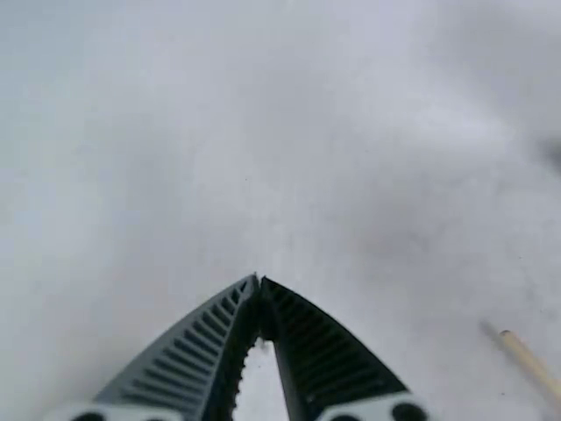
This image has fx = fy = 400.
Of the spot at (241,101) and the spot at (215,365), the one in front from the camera's view is the spot at (215,365).
The segment joining the spot at (73,189) and the spot at (241,101) has a length of 10.1 cm.
The distance between the lens and the spot at (73,189) is 20.9 cm.
The vector from the spot at (175,105) to the spot at (52,345) has a length of 13.5 cm.
